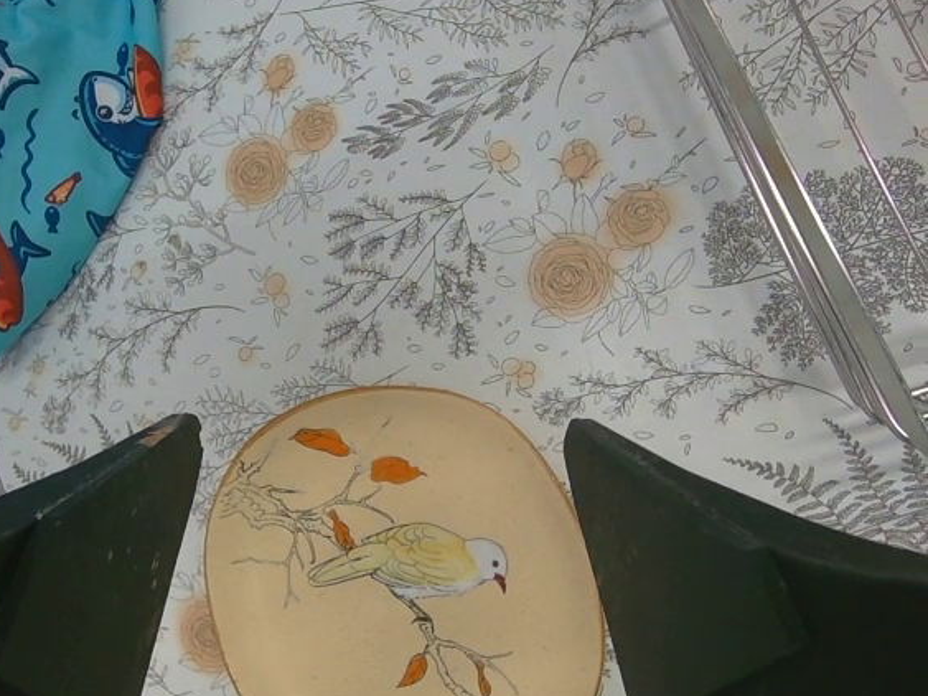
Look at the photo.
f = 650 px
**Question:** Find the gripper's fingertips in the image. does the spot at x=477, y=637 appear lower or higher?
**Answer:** Lower

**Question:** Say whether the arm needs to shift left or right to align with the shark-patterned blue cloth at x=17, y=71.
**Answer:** Left

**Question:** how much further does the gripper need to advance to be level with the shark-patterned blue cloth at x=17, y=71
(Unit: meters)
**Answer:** 0.264 meters

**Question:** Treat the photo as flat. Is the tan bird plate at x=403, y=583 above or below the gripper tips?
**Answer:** Below

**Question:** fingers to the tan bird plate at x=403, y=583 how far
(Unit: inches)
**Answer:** 7.9 inches

